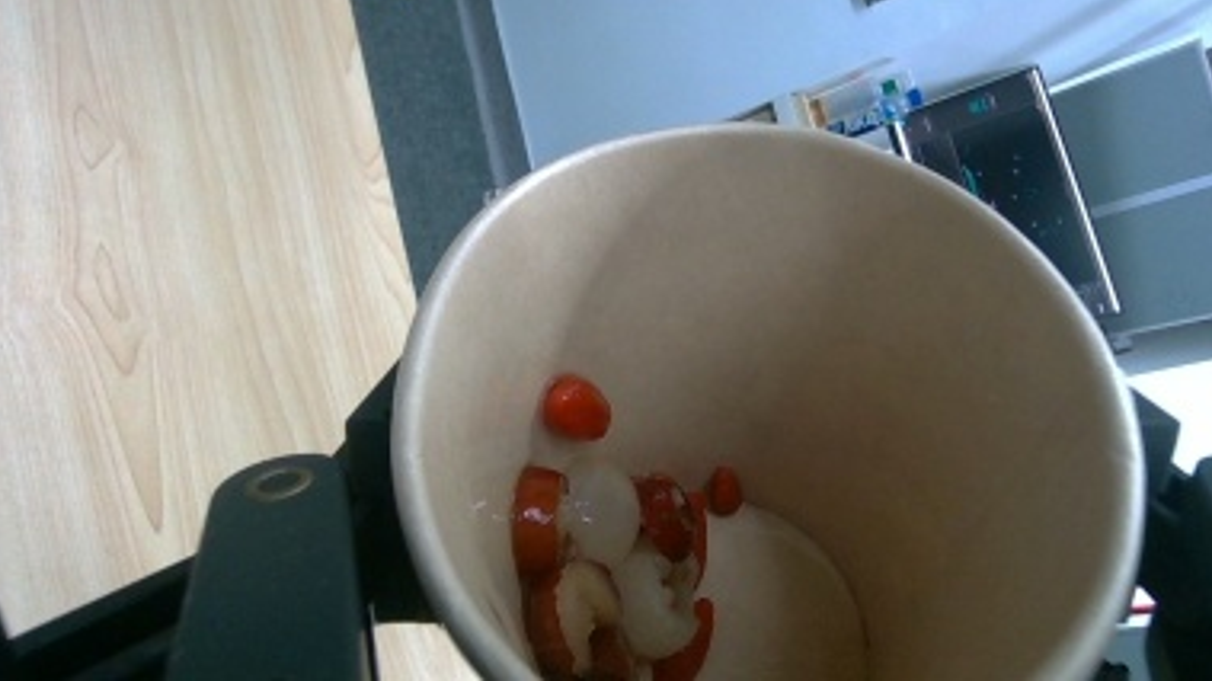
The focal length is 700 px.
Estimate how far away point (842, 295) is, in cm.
10.7
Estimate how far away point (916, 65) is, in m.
1.405
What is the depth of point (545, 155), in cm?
165.7
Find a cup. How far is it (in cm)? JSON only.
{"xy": [759, 394], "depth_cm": 12.8}
